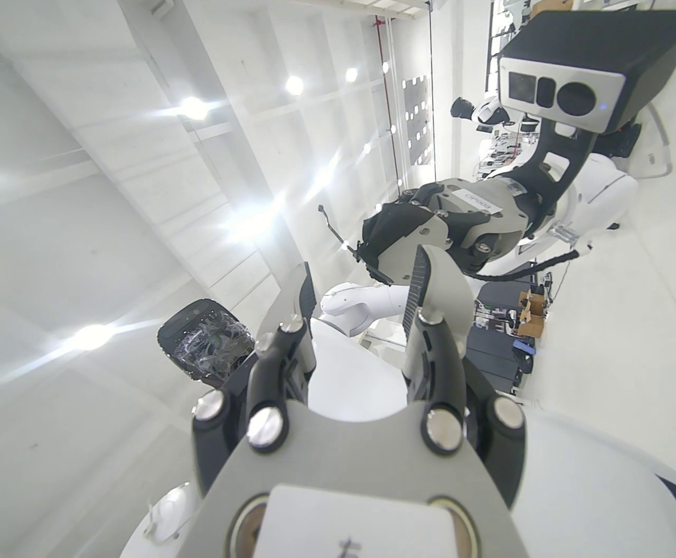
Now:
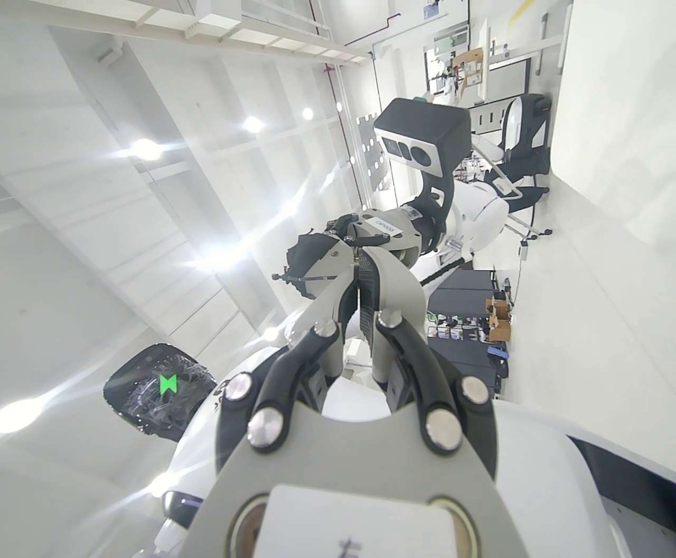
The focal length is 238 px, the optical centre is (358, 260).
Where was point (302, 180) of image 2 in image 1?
[337, 148]
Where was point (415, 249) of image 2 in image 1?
[517, 234]
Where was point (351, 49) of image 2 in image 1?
[406, 0]
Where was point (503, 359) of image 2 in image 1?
[528, 355]
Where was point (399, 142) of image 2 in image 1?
[542, 77]
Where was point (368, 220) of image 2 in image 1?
[455, 192]
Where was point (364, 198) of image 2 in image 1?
[400, 172]
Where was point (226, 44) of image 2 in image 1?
out of view
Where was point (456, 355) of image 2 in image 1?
[477, 344]
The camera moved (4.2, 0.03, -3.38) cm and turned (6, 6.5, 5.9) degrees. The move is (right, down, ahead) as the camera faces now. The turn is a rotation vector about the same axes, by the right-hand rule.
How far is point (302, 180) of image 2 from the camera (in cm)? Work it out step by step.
Match in image 1: (337, 148)
Lens distortion: small
With the camera's turn undone = (337, 148) rotated by (-6, -6.5, -5.9) degrees = (301, 179)
Shift in x = 301 − 302 = -1 px, too small to triangulate
Estimated depth ≈ 594.8 cm
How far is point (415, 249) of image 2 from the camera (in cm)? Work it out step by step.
Match in image 1: (517, 234)
Lens distortion: small
With the camera's turn undone = (517, 234) rotated by (-6, -6.5, -5.9) degrees = (477, 246)
Shift in x = 477 − 415 = 62 px
Pixels from centre = 477 − 358 = 119 px
Depth = (focal length × move right − pixels from centre × move ahead) ÷ shift = (238 × 4.2 − 119 × (-3.38)) ÷ 62 = (999.6 − (-402.22)) ÷ 62 = 1401.82 ÷ 62 = 22.6 cm
